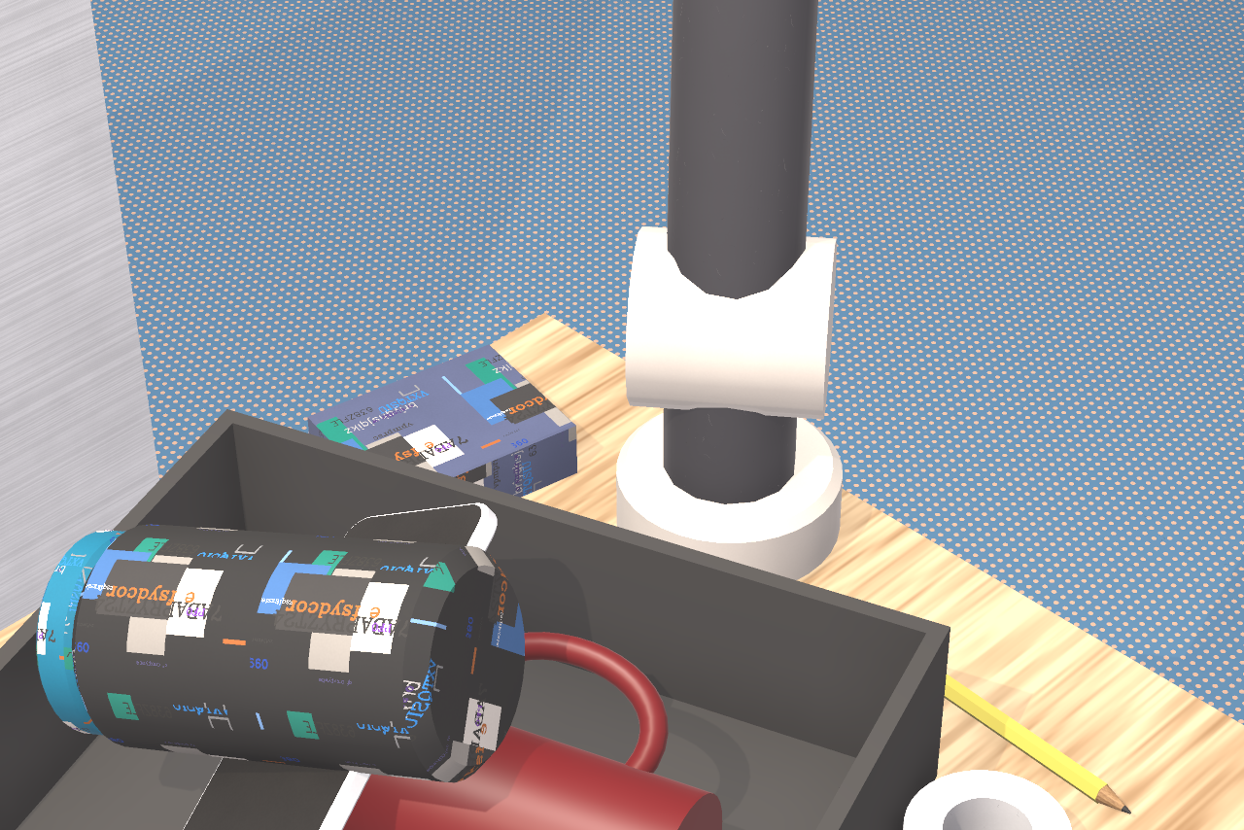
distance from camera to the jar @ (285,648) (cm)?

87.2

What's the z-distance of the box @ (462,425) from the camera (cm)?

113.3

Taking depth into account, what's the distance between the box @ (462,425) and the jar @ (285,648) (cm)?

27.4

Roughly how far is the pencil @ (1032,744) from the mug @ (553,773) in the actual scene (cm)?

20.1

